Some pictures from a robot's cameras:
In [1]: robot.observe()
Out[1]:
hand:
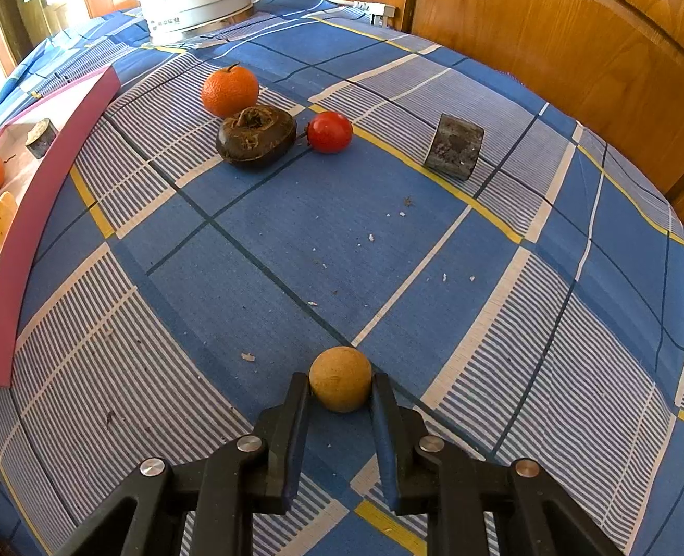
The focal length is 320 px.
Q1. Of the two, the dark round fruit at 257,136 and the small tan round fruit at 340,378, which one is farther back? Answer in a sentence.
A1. Between the dark round fruit at 257,136 and the small tan round fruit at 340,378, the more distant from the lens is the dark round fruit.

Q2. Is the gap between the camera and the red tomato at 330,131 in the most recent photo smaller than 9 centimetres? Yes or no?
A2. No.

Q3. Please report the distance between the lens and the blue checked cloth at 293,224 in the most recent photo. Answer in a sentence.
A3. The estimated depth of the blue checked cloth at 293,224 in the most recent photo from the camera is 15.7 centimetres.

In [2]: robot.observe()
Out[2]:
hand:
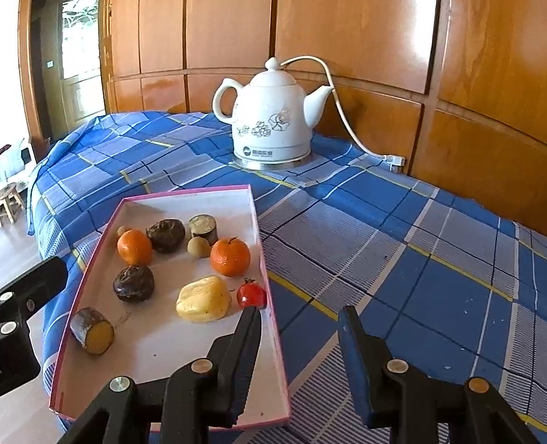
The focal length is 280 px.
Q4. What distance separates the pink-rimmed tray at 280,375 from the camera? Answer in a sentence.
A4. Along the camera's viewing axis, the pink-rimmed tray at 280,375 is 17.1 centimetres out.

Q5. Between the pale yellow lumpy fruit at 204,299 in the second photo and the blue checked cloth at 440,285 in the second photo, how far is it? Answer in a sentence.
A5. The vector from the blue checked cloth at 440,285 in the second photo to the pale yellow lumpy fruit at 204,299 in the second photo has a length of 25.5 centimetres.

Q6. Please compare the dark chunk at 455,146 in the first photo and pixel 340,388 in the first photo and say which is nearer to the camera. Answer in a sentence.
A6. Depth-wise, of the dark chunk at 455,146 in the first photo and pixel 340,388 in the first photo, the nearer is pixel 340,388 in the first photo.

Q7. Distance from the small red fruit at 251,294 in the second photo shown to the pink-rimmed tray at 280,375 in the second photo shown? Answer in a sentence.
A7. The actual distance between the pink-rimmed tray at 280,375 in the second photo shown and the small red fruit at 251,294 in the second photo shown is close to 8.0 centimetres.

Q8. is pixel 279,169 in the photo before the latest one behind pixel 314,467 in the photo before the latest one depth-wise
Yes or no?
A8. Yes.

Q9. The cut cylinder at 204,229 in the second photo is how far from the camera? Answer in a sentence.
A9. The picture puts the cut cylinder at 204,229 in the second photo at a depth of 30.8 centimetres.

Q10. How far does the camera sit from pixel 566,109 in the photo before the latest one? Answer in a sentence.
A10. The distance from the camera to pixel 566,109 in the photo before the latest one is 26.2 centimetres.

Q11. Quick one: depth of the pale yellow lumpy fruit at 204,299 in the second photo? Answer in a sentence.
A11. Measured from the camera, the pale yellow lumpy fruit at 204,299 in the second photo is 21.8 centimetres away.

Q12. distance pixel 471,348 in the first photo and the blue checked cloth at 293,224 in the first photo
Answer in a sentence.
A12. The real-world distance between pixel 471,348 in the first photo and the blue checked cloth at 293,224 in the first photo is approximately 10.3 centimetres.

